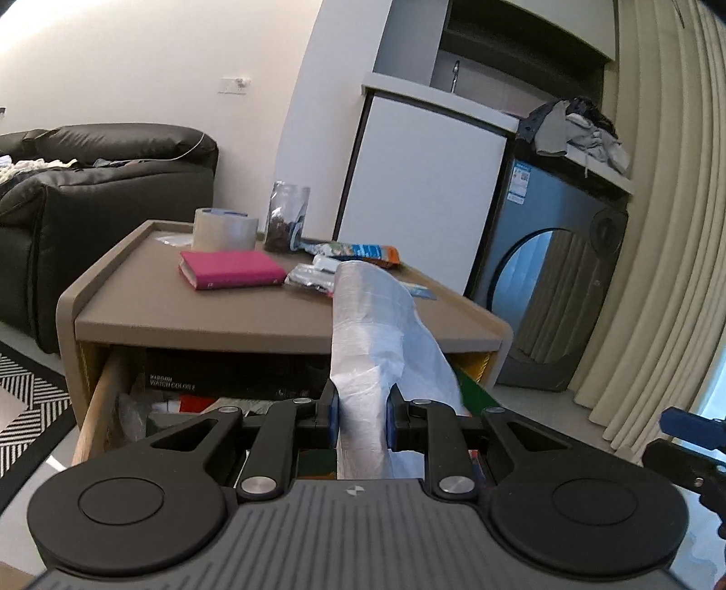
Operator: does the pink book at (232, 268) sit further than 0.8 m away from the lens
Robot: No.
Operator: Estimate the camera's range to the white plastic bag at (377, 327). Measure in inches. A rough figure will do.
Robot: 5 in.
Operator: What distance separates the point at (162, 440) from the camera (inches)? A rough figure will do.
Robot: 3 in.
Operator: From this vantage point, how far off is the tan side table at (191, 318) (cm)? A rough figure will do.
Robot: 24 cm.
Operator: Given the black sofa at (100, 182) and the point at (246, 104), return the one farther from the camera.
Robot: The point at (246, 104).
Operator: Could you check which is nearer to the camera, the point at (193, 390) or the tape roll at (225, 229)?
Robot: The point at (193, 390).
